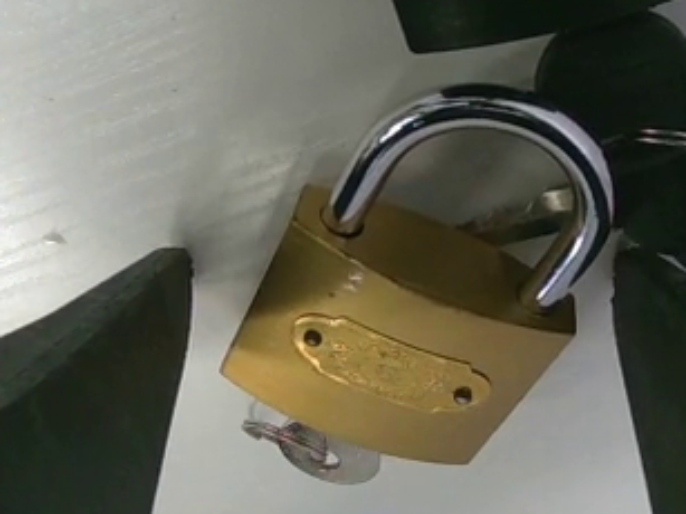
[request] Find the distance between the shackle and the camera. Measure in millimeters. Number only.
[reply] 112
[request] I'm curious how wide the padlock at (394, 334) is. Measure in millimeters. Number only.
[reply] 46
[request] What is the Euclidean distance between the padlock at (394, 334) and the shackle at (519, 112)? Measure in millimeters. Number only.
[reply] 41
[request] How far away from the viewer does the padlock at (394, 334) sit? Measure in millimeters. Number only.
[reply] 131
